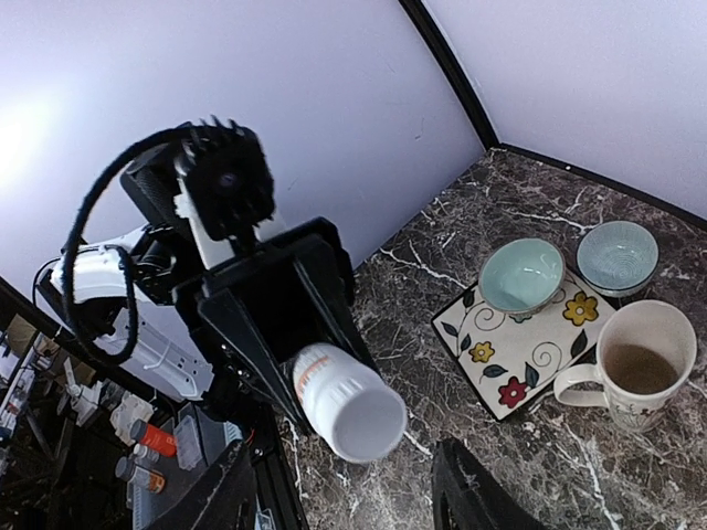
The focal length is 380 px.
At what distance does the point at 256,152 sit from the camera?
147 millimetres

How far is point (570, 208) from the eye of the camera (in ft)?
1.78

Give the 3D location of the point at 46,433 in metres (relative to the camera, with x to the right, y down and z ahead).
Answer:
(-2.651, 1.498, 2.438)

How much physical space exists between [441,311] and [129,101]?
2.110 feet

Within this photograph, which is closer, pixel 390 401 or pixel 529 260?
pixel 390 401

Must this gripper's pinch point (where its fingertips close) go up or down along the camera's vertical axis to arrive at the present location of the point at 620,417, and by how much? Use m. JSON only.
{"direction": "down", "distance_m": 0.098}

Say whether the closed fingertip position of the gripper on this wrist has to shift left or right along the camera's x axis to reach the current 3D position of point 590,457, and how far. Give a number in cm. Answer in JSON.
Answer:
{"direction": "right", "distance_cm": 26.9}

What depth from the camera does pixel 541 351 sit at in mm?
427

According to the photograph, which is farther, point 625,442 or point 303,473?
point 303,473

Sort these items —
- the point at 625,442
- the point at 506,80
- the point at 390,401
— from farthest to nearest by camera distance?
the point at 506,80, the point at 625,442, the point at 390,401

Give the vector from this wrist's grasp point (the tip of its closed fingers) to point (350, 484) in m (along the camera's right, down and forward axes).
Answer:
(0.010, 0.255, 0.380)

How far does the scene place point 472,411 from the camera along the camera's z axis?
0.45 m

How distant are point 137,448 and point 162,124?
0.73 meters

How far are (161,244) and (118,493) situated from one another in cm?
277.2

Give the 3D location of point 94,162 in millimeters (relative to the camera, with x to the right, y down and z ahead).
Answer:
(-458, -190, 577)

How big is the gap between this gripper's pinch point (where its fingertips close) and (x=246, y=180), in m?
0.11

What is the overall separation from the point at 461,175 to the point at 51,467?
362.1cm

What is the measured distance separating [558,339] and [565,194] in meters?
0.28

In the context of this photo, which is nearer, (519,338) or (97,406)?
(519,338)

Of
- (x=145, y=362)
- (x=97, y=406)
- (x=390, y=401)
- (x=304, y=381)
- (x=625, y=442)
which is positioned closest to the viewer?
(x=390, y=401)

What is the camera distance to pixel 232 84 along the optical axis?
2.001 feet

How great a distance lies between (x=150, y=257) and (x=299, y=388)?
0.681ft

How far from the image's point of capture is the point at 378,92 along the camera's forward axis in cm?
70.3

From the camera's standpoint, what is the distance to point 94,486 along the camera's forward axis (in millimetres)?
2142

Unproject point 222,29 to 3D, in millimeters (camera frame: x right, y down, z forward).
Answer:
(-214, -420, 560)

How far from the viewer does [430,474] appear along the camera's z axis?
0.42m

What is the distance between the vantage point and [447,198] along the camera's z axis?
76.0 centimetres
